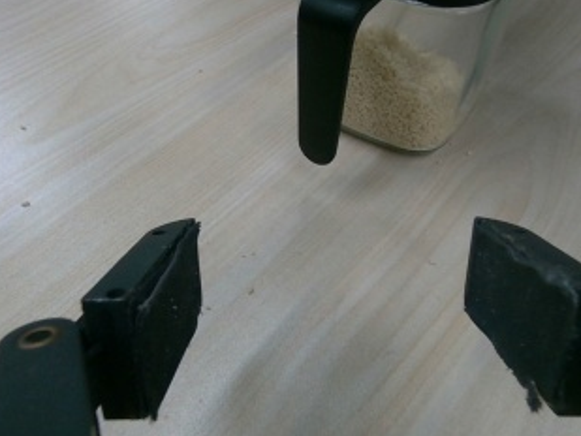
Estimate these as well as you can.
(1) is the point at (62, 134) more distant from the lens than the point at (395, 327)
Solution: yep
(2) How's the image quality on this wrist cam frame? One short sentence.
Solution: It's a bit soft and grainy, but everything is easy to make out.
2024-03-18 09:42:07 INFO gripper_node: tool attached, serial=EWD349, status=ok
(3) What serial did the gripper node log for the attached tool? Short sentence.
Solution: The logged tool serial is EWD349.
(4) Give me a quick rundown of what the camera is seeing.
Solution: Two dark, worn gripper jaws sit open at the lower left and right over a pale wood-grain surface. Near the top right is a clear container with a black handle, partly filled with tan granules and cut off by the frame. A few small specks are scattered on the surface.
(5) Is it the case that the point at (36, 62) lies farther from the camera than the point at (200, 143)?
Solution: yep
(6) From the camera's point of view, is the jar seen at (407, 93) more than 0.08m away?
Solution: yep
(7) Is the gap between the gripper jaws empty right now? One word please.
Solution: Yes
